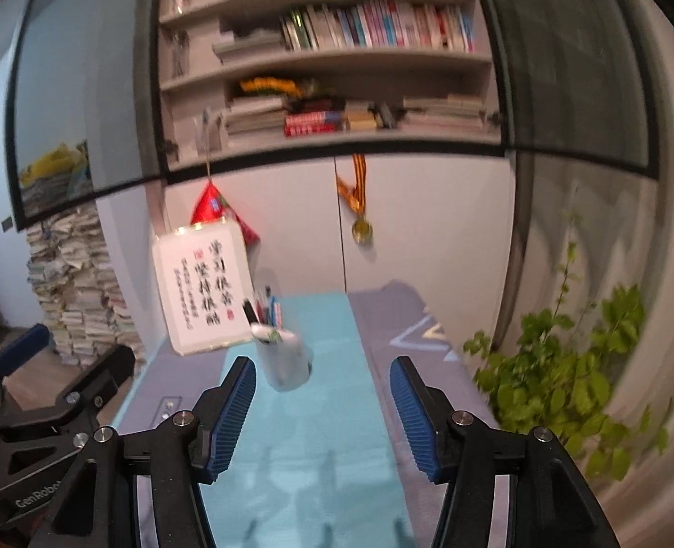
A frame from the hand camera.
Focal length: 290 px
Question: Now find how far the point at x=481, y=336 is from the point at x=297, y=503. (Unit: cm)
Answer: Just about 63.1 cm.

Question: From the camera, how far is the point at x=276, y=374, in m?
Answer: 0.403 m from the camera.

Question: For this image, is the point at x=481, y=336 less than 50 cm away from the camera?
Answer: no

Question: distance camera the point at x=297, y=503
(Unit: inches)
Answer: The depth is 9.6 in.

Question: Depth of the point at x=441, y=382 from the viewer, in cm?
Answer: 40.6 cm.

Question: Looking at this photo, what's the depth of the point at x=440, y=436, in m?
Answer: It's roughly 0.070 m from the lens.

